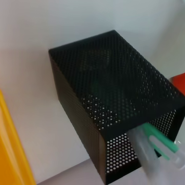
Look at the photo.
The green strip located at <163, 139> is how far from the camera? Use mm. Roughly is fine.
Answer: 208
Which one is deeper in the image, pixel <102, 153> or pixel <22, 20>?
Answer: pixel <22, 20>
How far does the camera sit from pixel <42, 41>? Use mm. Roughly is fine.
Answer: 207
